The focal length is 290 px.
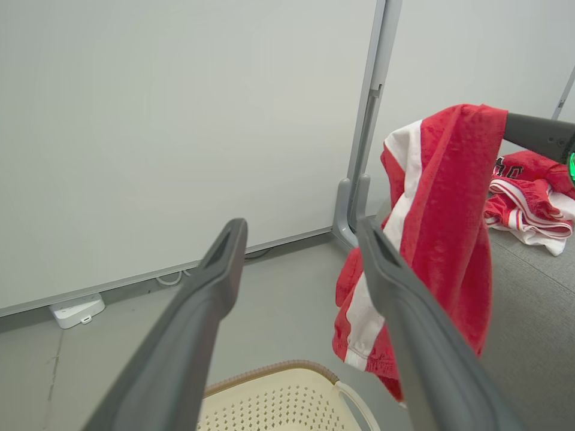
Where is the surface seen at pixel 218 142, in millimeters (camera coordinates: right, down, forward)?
(-144, -156, 627)

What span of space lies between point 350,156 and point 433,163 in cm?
63.7

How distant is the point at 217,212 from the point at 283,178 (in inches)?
7.20

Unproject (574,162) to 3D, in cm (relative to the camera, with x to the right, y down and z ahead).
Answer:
(16.2, -3.0, 14.7)

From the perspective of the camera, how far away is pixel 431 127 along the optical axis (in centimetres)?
20.1

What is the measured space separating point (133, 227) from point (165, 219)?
0.064m

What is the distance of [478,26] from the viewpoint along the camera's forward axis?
29.97 inches

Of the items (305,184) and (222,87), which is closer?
(222,87)

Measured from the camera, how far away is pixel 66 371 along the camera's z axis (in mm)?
579

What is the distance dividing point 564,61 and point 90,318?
179.2 cm

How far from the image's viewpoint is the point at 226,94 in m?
0.586

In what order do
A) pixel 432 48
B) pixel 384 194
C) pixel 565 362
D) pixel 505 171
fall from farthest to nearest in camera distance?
pixel 384 194, pixel 432 48, pixel 505 171, pixel 565 362

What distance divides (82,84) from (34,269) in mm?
373

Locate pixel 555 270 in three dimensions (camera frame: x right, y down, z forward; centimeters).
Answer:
(36.2, 7.5, 35.8)

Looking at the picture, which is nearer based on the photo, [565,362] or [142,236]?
[565,362]

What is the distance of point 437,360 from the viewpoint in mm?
53

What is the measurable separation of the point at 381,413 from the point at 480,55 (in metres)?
1.001

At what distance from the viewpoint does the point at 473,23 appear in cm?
75.1

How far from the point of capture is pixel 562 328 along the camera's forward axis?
12.99 inches

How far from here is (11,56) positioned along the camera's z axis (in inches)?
16.79

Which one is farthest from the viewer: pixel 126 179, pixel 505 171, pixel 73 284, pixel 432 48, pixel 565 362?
pixel 432 48

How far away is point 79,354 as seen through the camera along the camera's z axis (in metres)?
0.612

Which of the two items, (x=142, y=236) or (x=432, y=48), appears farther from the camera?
(x=432, y=48)
